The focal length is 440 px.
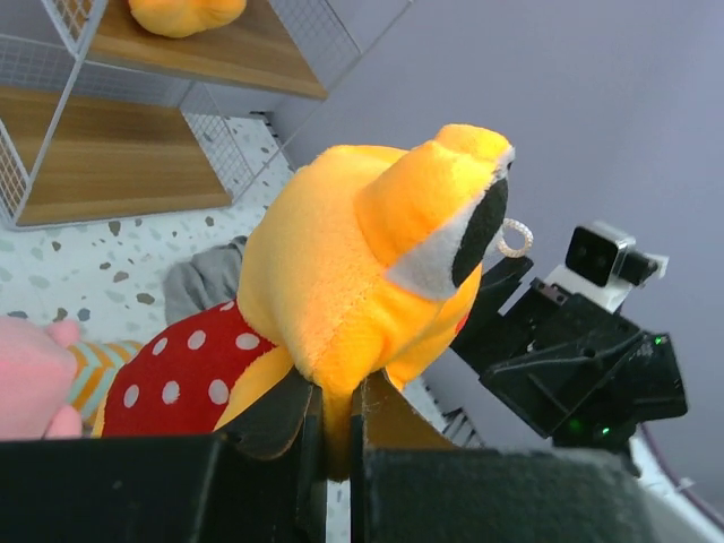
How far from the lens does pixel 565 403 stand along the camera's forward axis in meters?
0.297

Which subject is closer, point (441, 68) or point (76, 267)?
point (76, 267)

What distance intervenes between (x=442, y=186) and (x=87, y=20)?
349mm

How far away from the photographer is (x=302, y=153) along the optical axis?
0.937 metres

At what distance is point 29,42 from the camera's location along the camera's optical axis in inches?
19.90

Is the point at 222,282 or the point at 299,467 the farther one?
the point at 222,282

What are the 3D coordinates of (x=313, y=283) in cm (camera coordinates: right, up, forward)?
(-1.3, -0.2, 10.5)

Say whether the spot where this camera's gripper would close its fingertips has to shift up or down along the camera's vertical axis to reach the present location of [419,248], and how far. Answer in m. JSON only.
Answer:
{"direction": "up", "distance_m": 0.030}

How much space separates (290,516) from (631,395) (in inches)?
14.94

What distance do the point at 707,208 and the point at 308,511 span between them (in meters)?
0.723

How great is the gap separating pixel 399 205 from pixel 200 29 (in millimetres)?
400

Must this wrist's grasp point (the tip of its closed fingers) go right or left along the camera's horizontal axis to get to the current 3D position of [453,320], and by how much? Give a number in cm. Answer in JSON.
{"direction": "right", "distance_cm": 3.2}

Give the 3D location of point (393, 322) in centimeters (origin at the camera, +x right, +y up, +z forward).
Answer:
(0.6, -1.1, 10.5)

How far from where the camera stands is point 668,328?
2.164 feet

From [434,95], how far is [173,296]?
53.9 cm

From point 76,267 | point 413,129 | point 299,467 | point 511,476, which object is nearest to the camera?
point 511,476

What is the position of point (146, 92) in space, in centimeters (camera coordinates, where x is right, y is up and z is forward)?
(-33.8, 27.7, 66.2)

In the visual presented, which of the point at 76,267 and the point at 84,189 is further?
the point at 84,189

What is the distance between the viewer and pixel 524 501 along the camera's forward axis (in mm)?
30

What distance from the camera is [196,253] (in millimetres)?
580

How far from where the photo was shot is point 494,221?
110mm

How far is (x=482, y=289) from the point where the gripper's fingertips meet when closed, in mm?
225

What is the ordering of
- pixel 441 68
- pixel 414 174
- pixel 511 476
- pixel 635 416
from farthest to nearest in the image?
pixel 441 68, pixel 635 416, pixel 414 174, pixel 511 476

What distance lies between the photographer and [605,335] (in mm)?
300

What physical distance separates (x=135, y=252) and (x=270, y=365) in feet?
1.682

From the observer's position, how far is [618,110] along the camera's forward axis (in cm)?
63.3

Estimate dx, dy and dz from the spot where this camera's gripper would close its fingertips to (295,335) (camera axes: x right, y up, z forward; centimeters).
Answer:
(-0.9, 1.0, -4.5)
